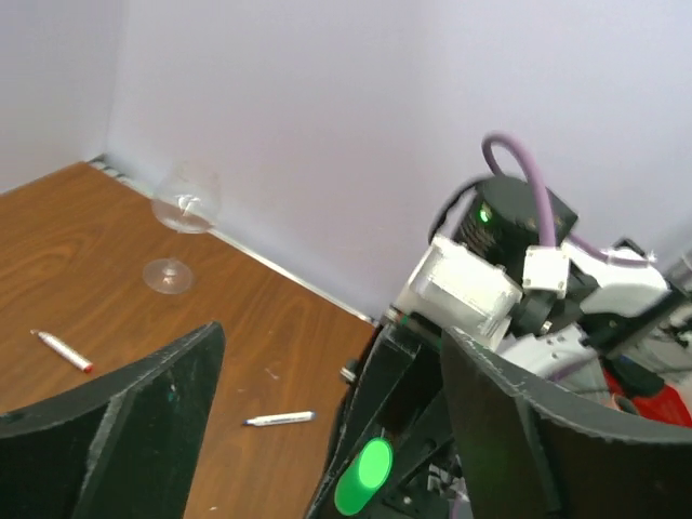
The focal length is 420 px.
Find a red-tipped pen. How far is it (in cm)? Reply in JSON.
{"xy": [63, 351], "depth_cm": 54.6}
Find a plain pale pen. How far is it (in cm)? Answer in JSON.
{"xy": [280, 417], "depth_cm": 62.1}
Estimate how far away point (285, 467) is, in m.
0.576
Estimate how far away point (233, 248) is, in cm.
84.0
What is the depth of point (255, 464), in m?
0.560
